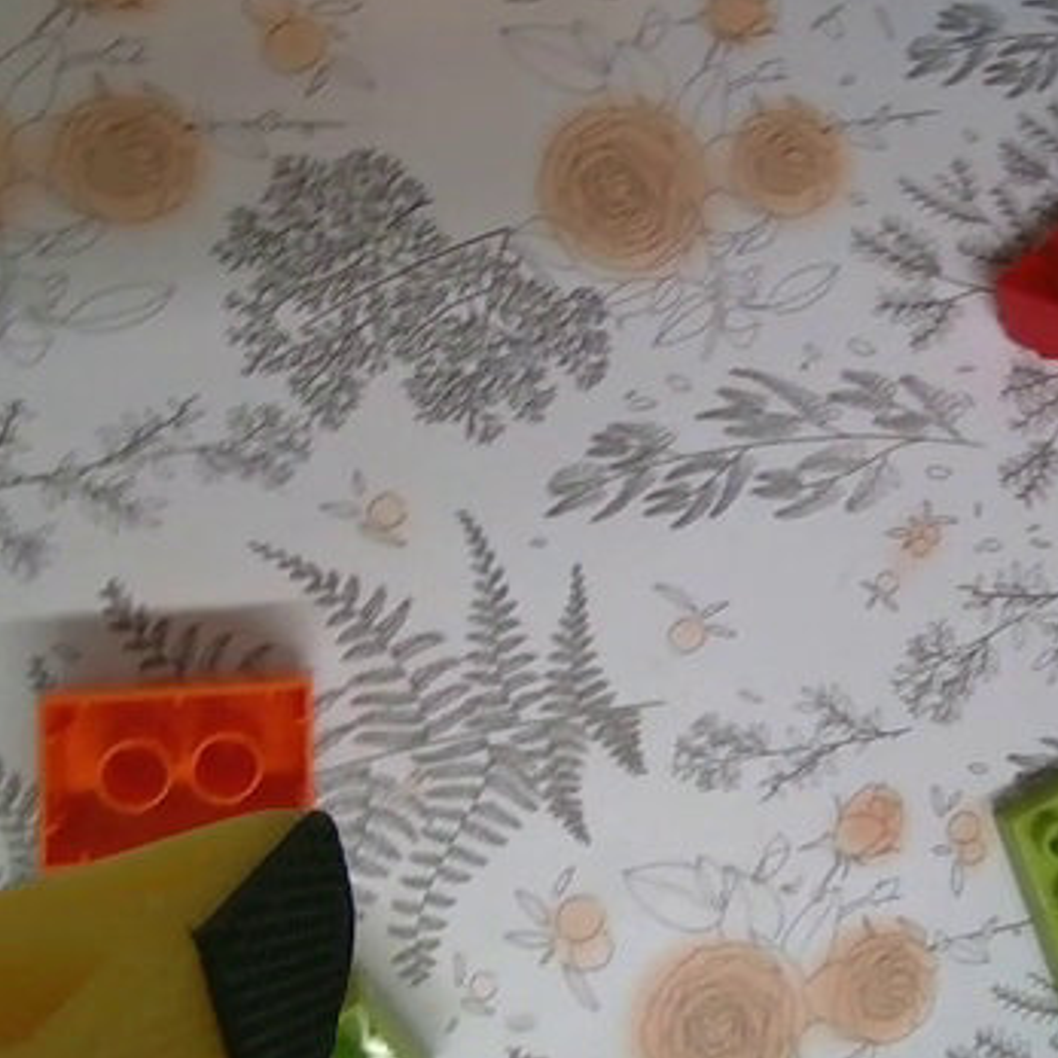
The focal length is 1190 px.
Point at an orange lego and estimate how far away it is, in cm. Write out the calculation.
Pixel: (147, 763)
Edge pixels: (41, 781), (308, 760)
Apparent size = √((308 − 41)² + (781 − 760)²) = 268 px
Actual size ≈ 4.7 cm
Depth = focal length × actual size / apparent size = 1190 × 4.7 / 268 = 20.9 cm
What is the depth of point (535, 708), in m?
0.26
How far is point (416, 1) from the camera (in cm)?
26.3
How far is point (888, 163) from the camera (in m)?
0.30
